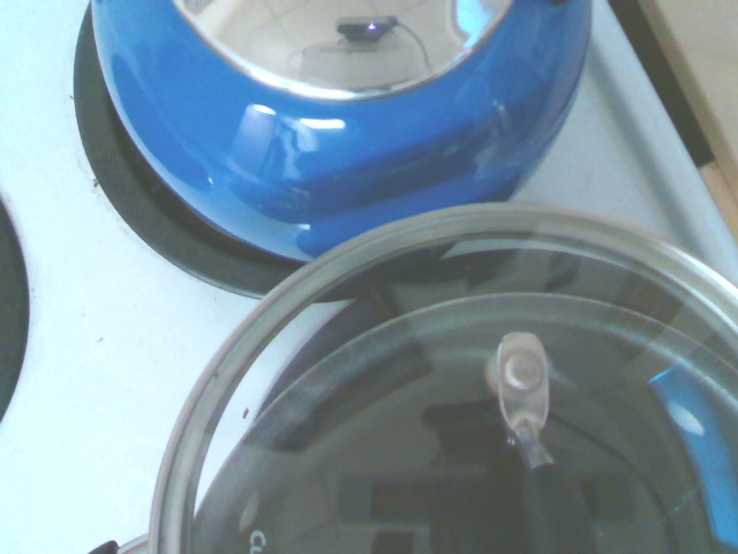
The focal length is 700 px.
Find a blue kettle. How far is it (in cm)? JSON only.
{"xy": [346, 150], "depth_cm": 18.9}
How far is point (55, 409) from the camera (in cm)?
28.1
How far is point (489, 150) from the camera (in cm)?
20.2
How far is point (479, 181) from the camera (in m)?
0.209
